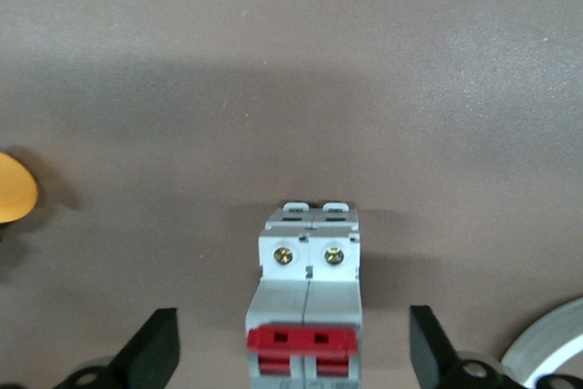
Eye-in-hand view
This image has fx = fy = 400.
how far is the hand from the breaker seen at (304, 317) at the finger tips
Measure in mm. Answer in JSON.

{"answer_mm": 46}

